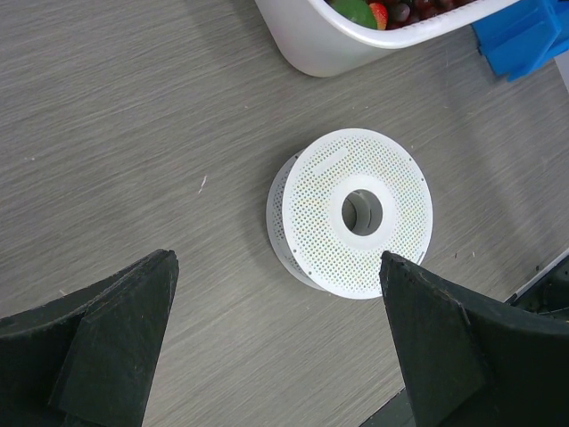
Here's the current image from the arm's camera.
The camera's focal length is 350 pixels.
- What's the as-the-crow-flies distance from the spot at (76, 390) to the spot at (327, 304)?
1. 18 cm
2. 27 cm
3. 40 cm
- 3.
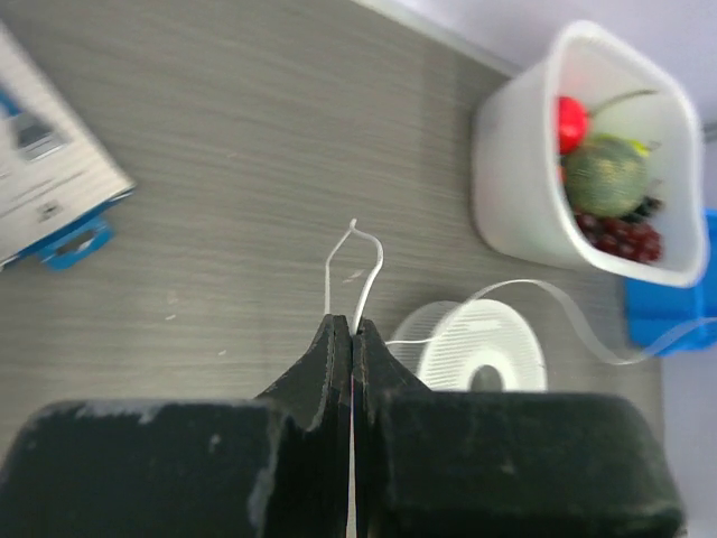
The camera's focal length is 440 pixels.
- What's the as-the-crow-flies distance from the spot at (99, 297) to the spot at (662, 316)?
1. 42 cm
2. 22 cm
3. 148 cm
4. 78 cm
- 4.
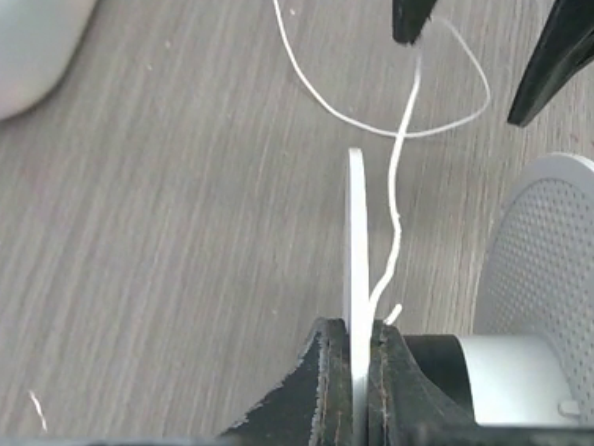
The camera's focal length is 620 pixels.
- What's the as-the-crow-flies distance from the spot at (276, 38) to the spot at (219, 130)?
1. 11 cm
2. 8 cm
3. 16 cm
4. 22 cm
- 2.
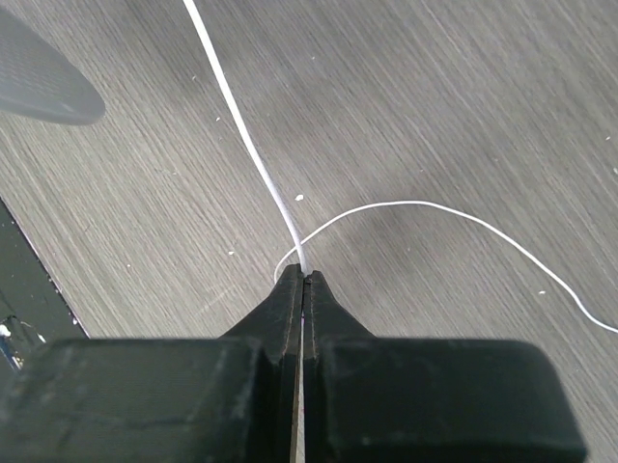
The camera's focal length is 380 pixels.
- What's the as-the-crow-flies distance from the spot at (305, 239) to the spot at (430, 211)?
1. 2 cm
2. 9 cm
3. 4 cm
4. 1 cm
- 2.
